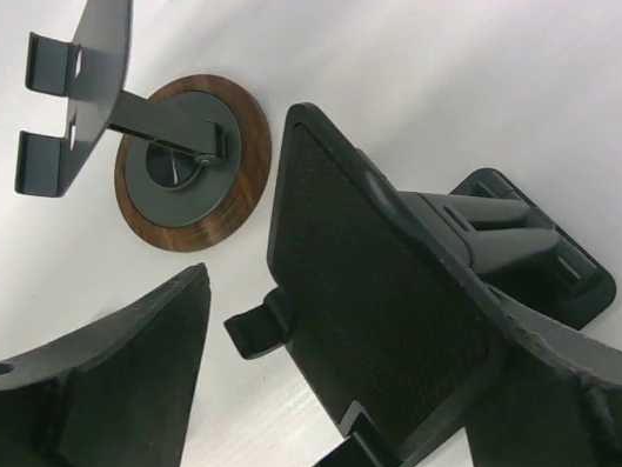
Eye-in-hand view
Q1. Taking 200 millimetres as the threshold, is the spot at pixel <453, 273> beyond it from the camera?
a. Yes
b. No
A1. b. No

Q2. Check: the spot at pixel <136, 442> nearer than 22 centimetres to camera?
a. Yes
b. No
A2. a. Yes

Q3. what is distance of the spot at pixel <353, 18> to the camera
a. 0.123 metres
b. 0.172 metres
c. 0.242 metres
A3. c. 0.242 metres

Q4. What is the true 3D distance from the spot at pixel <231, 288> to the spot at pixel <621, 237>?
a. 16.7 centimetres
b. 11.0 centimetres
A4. a. 16.7 centimetres

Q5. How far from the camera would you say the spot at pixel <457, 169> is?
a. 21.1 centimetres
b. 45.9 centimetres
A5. a. 21.1 centimetres

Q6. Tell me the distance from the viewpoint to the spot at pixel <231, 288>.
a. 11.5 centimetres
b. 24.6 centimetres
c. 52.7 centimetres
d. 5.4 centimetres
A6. b. 24.6 centimetres

